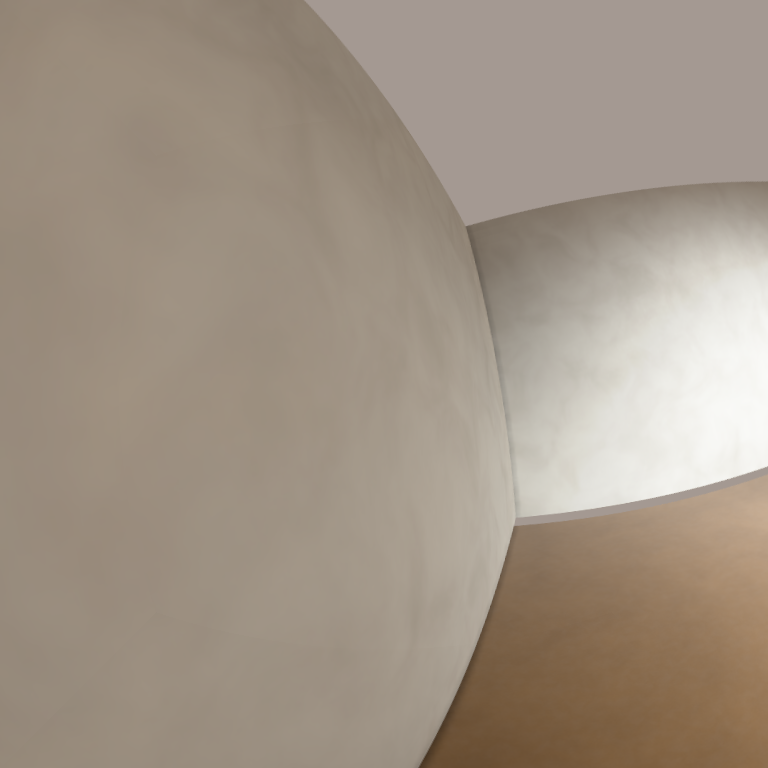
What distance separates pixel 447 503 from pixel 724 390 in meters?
2.82

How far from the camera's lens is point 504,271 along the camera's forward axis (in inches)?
107.83

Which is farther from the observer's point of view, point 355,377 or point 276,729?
point 355,377

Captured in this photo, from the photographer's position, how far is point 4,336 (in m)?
0.14

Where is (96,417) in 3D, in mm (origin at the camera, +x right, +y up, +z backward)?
(-252, -29, -219)

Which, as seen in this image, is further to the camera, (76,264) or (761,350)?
(761,350)

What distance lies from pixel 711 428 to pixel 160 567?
11.130ft

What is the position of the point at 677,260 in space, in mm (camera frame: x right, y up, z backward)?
(2548, 1072, -2006)

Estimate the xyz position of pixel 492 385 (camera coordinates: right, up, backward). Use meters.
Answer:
(0.766, -0.011, -2.300)

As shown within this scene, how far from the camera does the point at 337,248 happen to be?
65.6 centimetres

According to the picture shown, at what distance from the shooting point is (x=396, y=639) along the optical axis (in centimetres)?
58.5

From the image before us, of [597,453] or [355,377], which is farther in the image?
[597,453]

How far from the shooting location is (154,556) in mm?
238

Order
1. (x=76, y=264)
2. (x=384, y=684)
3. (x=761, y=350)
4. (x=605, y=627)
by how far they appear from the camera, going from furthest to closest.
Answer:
(x=761, y=350), (x=605, y=627), (x=384, y=684), (x=76, y=264)

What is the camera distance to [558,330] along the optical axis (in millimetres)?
2533

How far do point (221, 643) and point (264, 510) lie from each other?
177mm

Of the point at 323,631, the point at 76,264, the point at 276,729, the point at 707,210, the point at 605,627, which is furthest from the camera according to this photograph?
the point at 707,210

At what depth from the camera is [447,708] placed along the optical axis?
75.7 centimetres

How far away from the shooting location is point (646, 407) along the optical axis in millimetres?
2175

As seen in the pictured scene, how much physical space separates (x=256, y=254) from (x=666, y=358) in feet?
9.87

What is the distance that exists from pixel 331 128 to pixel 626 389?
2720 mm

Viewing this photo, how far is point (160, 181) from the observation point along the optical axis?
29.1cm

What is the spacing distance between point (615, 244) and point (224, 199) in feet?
10.09
